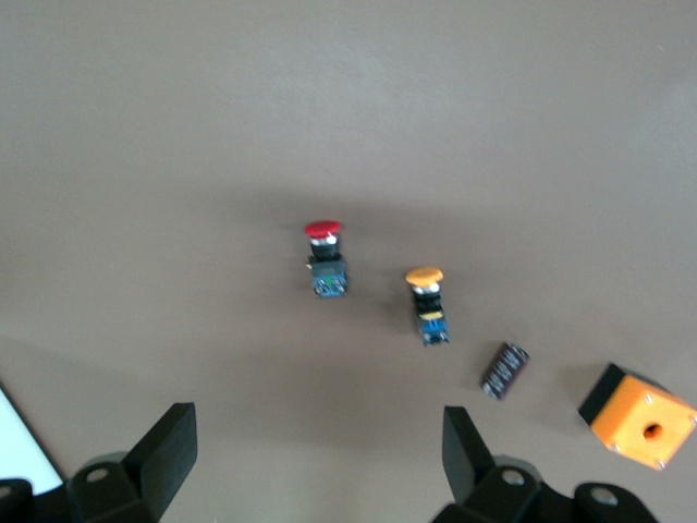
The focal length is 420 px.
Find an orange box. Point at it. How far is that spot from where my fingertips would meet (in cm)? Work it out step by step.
Where the fingertips would meet: at (323, 416), depth ≈ 16.4 cm
Orange box: at (642, 418), depth ≈ 44.6 cm
Ahead = object depth - fingertip depth = 44.6 - 16.4 = 28.2 cm
Right of the fingertips ≈ 32.1 cm
Down from the fingertips ≈ 10.7 cm
Total distance = √(ahead² + right² + down²) = √(28.2² + 32.1² + 10.7²) = 44.0 cm
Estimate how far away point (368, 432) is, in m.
0.53
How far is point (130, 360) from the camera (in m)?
0.50
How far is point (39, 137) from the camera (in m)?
0.43
